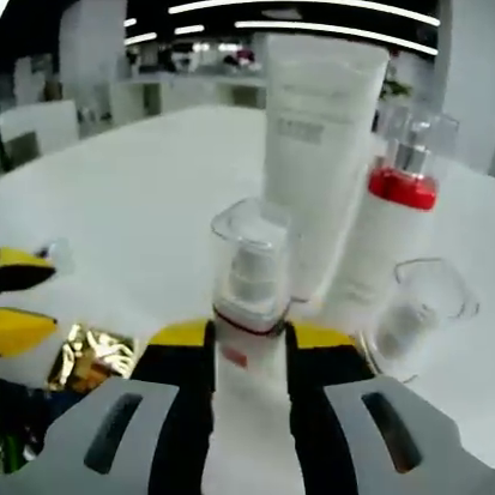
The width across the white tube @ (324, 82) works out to 51 mm.
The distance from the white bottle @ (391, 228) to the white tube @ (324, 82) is 78 mm.
